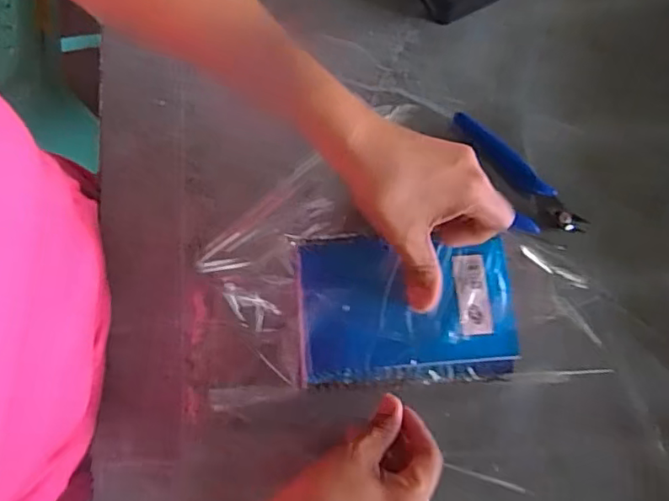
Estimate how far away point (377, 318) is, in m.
0.354
